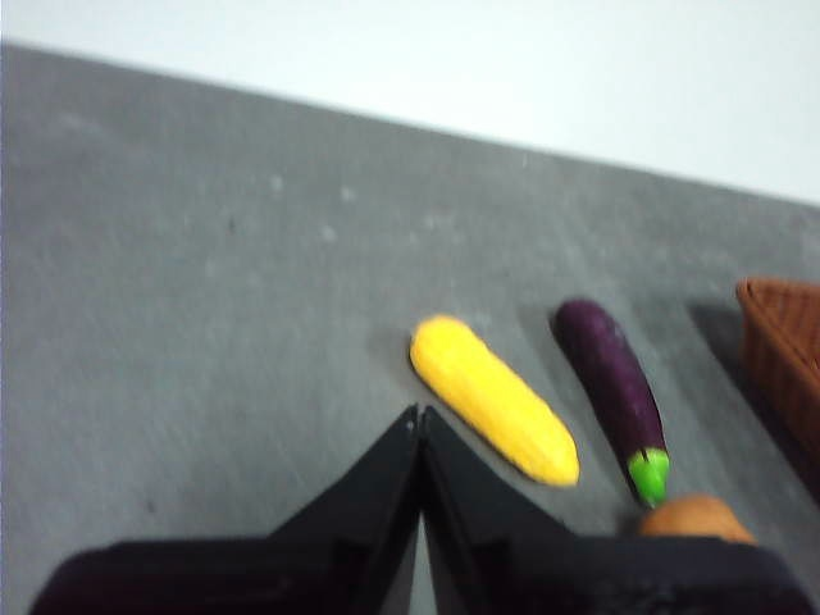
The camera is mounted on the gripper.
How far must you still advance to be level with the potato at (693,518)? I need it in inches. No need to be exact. 5 inches ahead.
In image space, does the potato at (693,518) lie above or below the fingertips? The potato at (693,518) appears below the fingertips in the photo.
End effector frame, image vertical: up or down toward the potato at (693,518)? Down in the wrist-cam view.
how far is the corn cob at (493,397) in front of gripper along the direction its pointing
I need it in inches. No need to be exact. Around 8 inches to go.
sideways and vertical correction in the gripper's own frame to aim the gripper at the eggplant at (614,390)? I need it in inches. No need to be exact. Move the gripper 5 inches to the right and 5 inches down.
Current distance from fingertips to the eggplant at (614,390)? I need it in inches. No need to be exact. That's about 12 inches.
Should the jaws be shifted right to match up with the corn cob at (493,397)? yes
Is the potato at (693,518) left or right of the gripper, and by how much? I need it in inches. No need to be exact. Just about 6 inches to the right.
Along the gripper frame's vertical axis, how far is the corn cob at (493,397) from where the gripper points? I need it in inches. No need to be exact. Shift 4 inches down.
